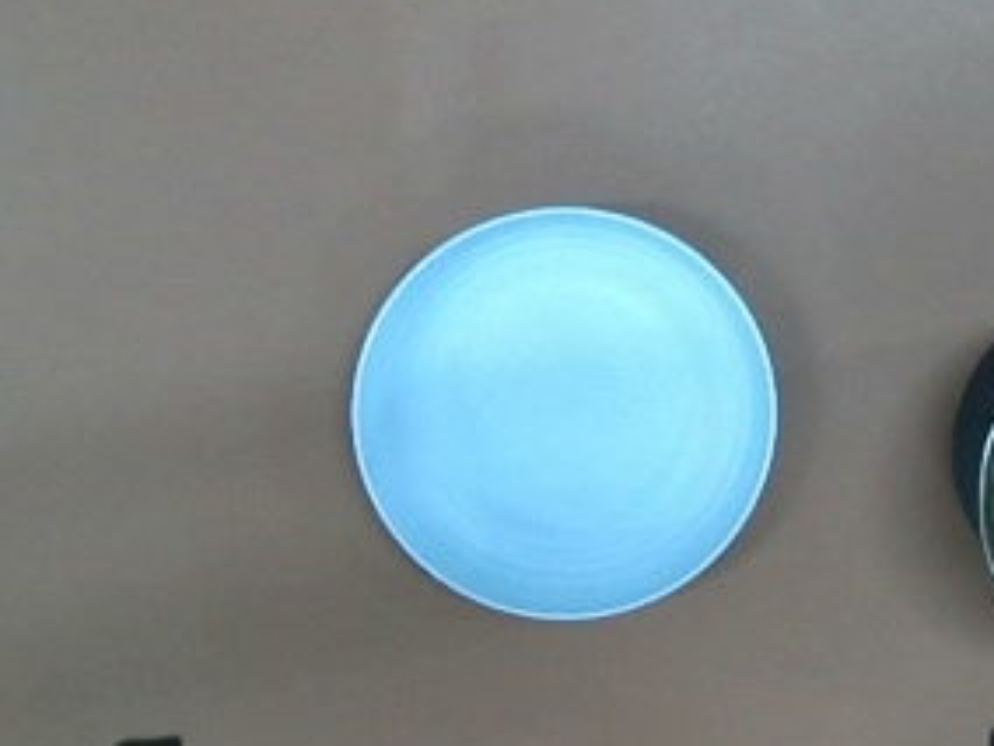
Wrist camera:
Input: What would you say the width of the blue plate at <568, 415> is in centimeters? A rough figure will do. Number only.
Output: 20
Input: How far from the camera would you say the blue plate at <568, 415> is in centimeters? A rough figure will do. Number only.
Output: 65
